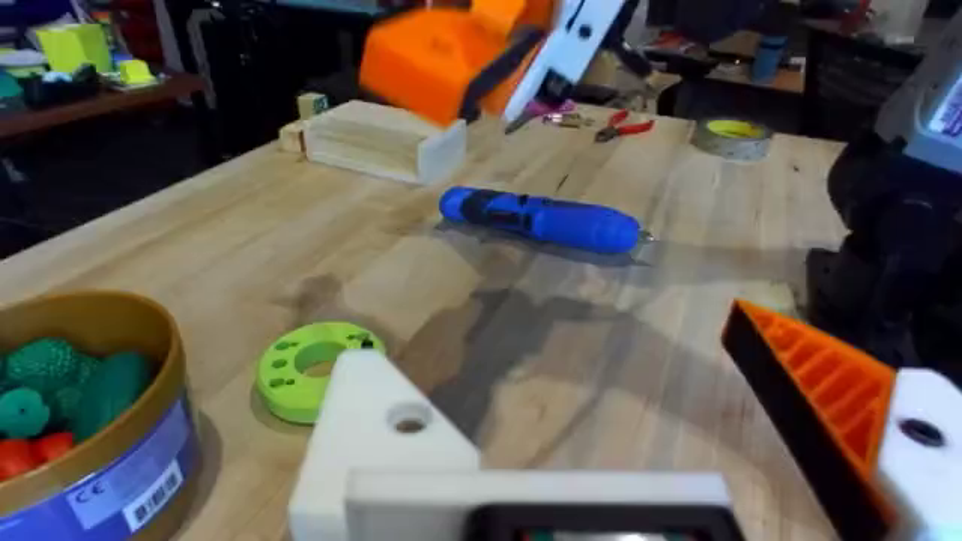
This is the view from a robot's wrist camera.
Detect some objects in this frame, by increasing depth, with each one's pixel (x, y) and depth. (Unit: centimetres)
1. red plastic toy: [47, 448], 27.0 cm
2. green plastic toy: [116, 382], 28.3 cm
3. green plastic toy: [63, 404], 28.9 cm
4. green plastic toy: [44, 365], 28.9 cm
5. green plastic toy: [86, 367], 30.6 cm
6. brown round container: [101, 323], 32.1 cm
7. green plastic ring: [292, 380], 36.8 cm
8. blue electric screwdriver: [591, 227], 52.3 cm
9. wooden block: [367, 139], 69.8 cm
10. tape roll: [744, 140], 75.4 cm
11. wooden block: [290, 136], 76.1 cm
12. wooden block: [311, 104], 78.1 cm
13. red pliers: [612, 129], 86.0 cm
14. yellow plastic box: [66, 47], 128.9 cm
15. blue cup: [770, 50], 285.9 cm

